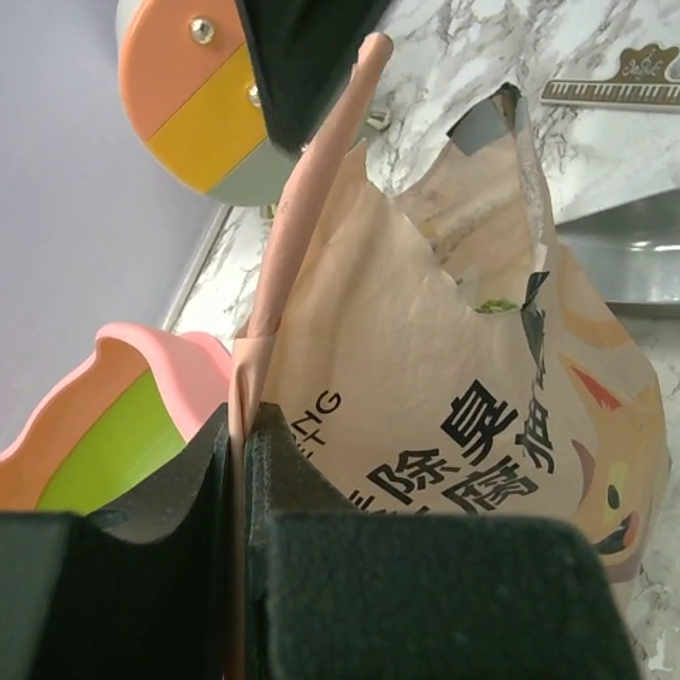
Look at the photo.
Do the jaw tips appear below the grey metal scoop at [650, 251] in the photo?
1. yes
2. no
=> 1. yes
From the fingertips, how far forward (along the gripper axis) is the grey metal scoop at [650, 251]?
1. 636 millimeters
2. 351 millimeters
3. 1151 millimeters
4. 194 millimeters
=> 4. 194 millimeters
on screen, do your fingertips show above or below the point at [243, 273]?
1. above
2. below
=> 2. below
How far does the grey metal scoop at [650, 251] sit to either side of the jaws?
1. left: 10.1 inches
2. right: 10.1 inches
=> 2. right: 10.1 inches
